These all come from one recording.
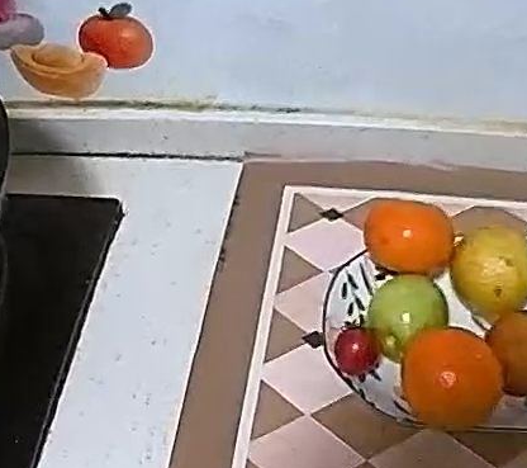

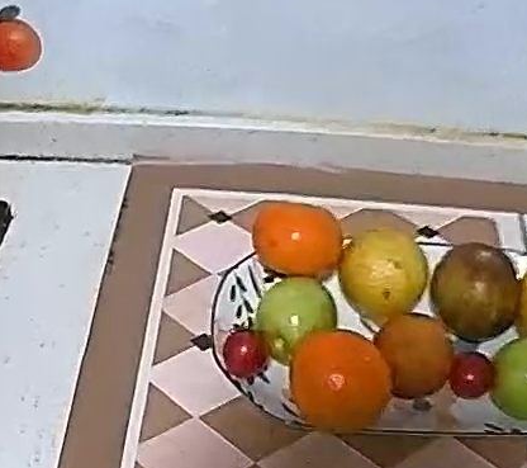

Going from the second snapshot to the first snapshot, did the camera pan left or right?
Left.

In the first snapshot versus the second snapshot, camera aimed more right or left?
Left.

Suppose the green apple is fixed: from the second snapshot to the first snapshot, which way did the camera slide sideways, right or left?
Left.

